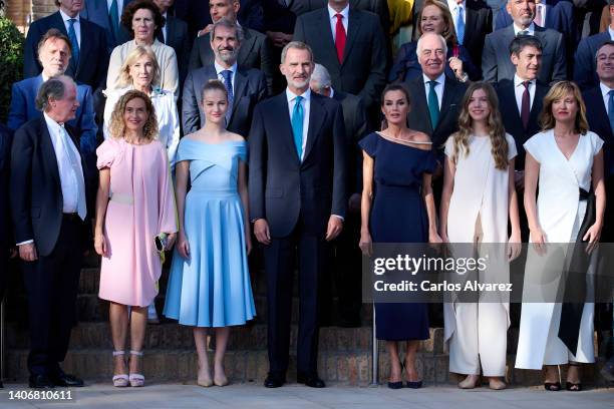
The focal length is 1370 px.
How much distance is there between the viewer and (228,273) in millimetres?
10086

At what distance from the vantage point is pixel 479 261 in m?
10.2

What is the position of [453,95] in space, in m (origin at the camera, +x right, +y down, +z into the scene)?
(1.16, -0.86, 10.82)

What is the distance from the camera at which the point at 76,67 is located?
11.7 m

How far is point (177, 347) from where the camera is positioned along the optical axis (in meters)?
10.5

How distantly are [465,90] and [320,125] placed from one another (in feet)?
4.47

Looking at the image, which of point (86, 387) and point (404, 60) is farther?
point (404, 60)

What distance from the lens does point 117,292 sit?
386 inches

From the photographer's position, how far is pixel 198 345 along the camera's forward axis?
9953mm

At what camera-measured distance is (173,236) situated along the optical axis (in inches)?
393

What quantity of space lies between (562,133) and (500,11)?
272 cm

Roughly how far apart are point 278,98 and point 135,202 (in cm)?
133

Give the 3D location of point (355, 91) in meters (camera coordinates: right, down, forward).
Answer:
(0.42, -0.97, 11.71)

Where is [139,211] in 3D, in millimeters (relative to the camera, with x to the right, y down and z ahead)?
(-1215, 47, 9930)

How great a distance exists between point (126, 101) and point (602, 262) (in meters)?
3.79

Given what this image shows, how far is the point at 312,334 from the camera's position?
9992 millimetres

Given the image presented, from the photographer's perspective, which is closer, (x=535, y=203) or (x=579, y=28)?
(x=535, y=203)

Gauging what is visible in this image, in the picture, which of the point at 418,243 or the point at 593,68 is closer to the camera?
the point at 418,243

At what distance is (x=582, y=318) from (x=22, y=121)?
15.0 feet

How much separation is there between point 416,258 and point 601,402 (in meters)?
1.68

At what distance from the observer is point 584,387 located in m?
10.3
